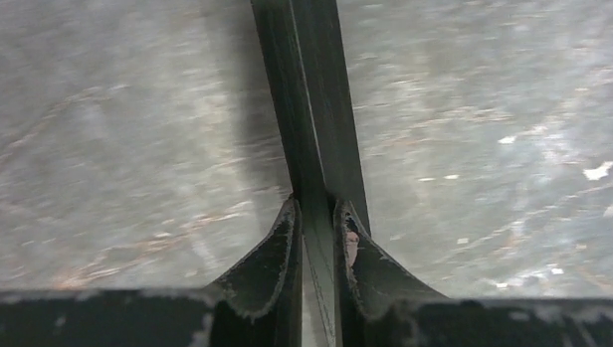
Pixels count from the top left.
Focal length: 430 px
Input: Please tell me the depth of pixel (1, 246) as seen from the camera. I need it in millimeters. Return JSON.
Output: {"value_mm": 175}
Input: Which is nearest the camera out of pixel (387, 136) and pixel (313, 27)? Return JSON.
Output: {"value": "pixel (313, 27)"}
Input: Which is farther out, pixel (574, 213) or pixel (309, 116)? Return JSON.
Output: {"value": "pixel (574, 213)"}
